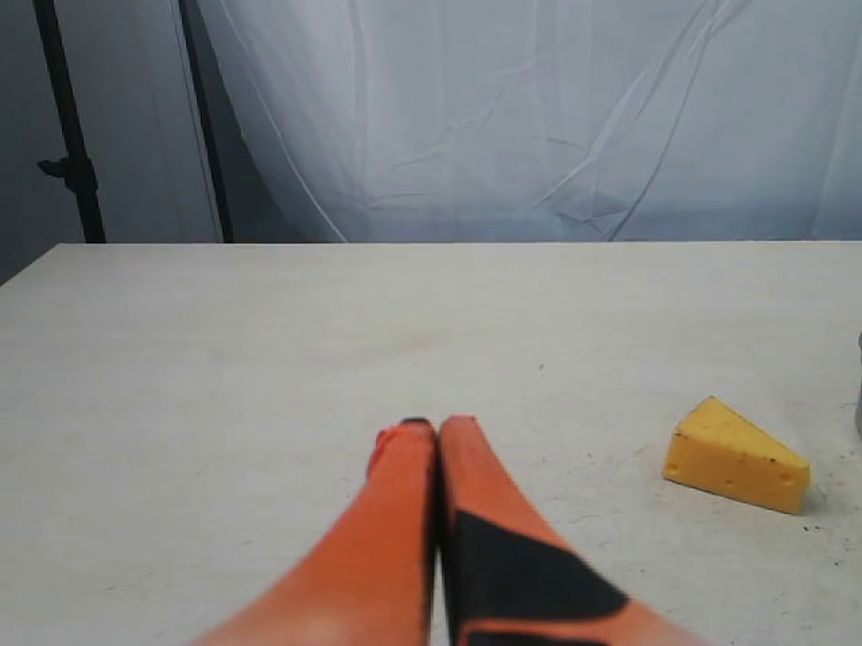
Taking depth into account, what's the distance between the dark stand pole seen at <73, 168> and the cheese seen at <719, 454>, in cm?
About 68.4 cm
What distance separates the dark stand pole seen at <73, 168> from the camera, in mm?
About 720 mm
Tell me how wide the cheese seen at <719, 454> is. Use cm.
About 4.3 cm
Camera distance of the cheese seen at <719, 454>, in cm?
About 36.0 cm
